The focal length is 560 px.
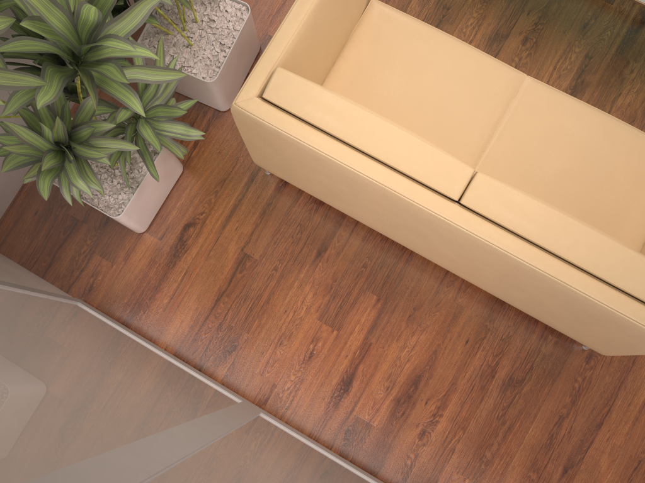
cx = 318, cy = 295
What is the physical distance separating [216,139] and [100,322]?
3.56 feet

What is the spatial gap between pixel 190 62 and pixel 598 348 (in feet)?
7.29

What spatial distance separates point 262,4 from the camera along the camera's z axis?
2920mm

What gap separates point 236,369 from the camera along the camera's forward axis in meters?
2.70

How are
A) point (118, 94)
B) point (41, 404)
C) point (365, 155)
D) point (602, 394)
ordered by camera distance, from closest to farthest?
point (41, 404)
point (118, 94)
point (365, 155)
point (602, 394)

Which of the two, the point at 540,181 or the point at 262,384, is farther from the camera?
the point at 262,384

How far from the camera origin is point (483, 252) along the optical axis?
2.00 m

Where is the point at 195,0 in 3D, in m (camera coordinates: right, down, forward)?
(-0.58, -1.39, 2.62)

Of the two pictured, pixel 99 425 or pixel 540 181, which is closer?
pixel 99 425

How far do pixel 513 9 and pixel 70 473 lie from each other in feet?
9.69

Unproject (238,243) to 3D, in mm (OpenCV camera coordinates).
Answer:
(-399, -261, 2771)

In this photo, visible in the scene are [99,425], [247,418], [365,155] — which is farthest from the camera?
[247,418]

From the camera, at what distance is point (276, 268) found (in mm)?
2747

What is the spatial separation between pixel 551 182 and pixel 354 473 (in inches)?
58.8

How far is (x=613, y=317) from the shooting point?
1894mm

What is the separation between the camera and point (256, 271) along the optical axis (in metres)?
2.75

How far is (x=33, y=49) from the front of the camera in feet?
4.70

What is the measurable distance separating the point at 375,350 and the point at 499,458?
2.48 ft

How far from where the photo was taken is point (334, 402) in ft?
8.70

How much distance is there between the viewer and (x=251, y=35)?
271cm

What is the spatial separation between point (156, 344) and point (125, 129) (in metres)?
1.01

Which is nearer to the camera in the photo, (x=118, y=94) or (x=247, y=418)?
(x=118, y=94)

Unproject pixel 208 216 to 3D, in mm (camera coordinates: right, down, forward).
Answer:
(-551, -400, 2797)
